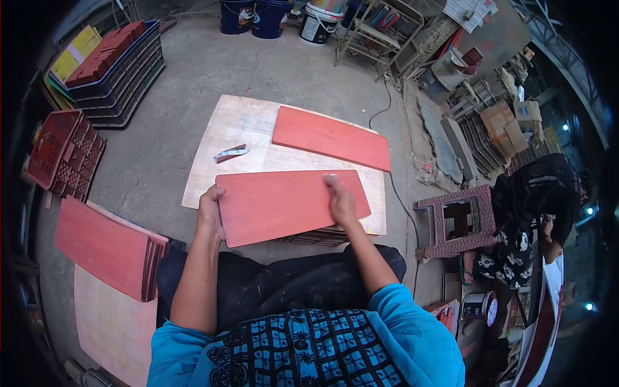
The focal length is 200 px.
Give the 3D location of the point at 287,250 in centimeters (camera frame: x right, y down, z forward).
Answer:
(-10.2, 21.6, 79.9)

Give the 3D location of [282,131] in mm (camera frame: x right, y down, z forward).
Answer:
(-89, -202, 573)

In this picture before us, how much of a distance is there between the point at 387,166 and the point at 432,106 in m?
1.343

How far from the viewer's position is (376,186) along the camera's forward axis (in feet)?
2.078

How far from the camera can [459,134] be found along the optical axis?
1335 mm

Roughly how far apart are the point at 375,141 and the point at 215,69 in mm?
1113

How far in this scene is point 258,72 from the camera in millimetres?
1055

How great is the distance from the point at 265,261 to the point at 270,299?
0.415m

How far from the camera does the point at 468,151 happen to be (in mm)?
1292

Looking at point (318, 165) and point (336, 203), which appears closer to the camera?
point (336, 203)

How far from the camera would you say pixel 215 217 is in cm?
29.7

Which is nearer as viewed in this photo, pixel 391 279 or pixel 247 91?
pixel 391 279

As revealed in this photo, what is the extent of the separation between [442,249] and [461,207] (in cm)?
38.9

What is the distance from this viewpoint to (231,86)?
969mm

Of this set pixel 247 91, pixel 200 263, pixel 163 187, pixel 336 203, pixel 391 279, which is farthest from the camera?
pixel 247 91

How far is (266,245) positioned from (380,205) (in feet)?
1.503

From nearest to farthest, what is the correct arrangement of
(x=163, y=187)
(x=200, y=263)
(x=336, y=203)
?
(x=200, y=263), (x=336, y=203), (x=163, y=187)

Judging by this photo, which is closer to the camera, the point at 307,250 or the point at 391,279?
the point at 391,279

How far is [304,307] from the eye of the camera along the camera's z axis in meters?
0.384

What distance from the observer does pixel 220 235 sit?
0.306m

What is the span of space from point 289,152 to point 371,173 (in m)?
0.284

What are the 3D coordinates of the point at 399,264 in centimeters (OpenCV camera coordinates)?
(24.6, 19.0, 50.1)

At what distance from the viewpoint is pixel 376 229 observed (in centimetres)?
59.0
